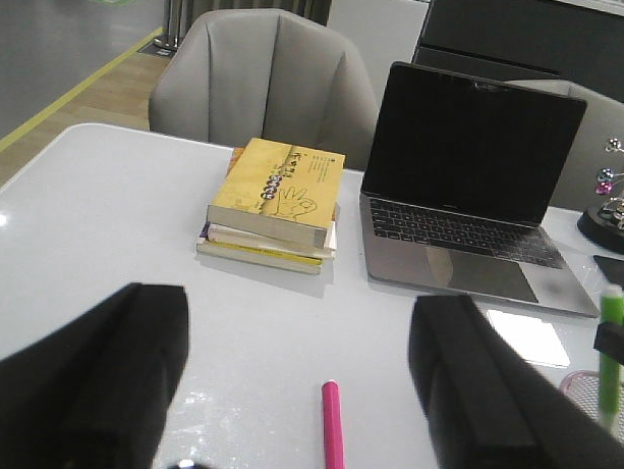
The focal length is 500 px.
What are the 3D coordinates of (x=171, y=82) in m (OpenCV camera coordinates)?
(-0.276, -0.299, 0.969)

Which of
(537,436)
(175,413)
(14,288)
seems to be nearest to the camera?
(537,436)

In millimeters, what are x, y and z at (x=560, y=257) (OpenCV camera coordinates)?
(368, 33, 750)

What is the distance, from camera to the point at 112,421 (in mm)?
73

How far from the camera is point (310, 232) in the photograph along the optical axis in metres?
0.58

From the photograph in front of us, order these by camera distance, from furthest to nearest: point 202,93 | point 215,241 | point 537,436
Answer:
point 202,93 > point 215,241 > point 537,436

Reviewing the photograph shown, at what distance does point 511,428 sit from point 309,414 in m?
0.41

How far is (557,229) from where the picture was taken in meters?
0.84

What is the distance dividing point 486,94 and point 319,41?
46.1 centimetres

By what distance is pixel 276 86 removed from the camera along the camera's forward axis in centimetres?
109.7

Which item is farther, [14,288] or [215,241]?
[215,241]

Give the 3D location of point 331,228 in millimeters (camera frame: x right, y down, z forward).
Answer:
(25, -7, 641)

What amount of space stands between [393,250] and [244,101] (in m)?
0.57

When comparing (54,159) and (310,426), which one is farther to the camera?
(54,159)

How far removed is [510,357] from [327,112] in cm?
103.4

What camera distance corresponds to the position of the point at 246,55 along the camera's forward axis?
105.4 cm

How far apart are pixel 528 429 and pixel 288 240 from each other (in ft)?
1.73

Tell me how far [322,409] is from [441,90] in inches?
19.17

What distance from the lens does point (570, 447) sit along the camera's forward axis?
2.69 inches

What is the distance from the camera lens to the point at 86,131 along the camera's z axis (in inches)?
31.41

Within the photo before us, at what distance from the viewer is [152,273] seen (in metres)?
0.56

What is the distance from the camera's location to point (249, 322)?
0.53 m
